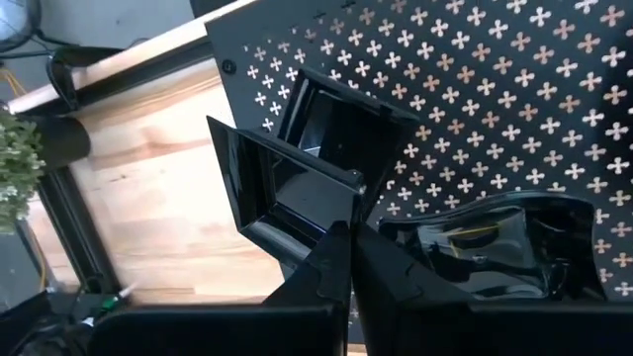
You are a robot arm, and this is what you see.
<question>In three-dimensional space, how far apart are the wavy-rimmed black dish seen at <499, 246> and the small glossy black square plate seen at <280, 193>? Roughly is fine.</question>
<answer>Roughly 11cm.</answer>
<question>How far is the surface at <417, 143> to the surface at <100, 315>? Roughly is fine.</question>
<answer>Roughly 63cm.</answer>
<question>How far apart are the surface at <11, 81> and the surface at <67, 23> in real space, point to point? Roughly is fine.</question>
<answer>Roughly 45cm.</answer>
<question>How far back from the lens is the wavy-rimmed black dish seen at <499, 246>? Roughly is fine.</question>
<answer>Roughly 16cm.</answer>
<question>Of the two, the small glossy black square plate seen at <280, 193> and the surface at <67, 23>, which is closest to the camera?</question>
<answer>The small glossy black square plate seen at <280, 193>.</answer>
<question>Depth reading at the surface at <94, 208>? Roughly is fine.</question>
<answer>Roughly 53cm.</answer>
